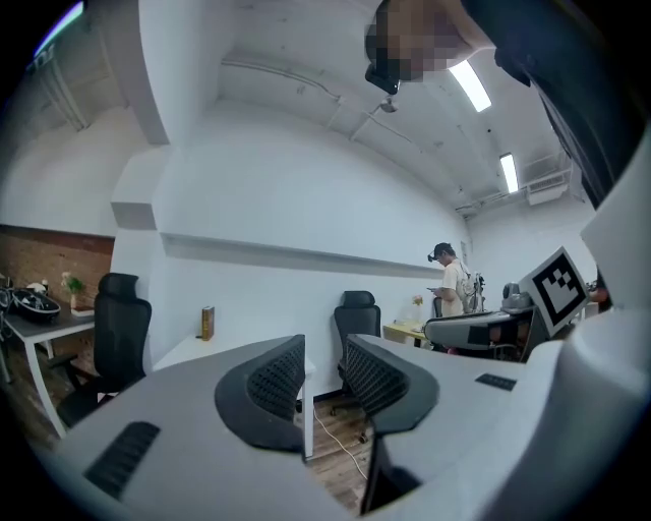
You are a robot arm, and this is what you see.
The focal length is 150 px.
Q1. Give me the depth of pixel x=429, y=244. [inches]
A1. About 86.0 in.

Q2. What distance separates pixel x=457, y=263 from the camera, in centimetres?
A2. About 124.2 cm.

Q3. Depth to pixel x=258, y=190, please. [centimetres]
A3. About 111.0 cm.

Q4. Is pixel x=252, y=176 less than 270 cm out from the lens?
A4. Yes.

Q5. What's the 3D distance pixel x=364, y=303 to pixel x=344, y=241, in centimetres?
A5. About 64.6 cm.

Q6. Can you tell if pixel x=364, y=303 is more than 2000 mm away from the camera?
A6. No.

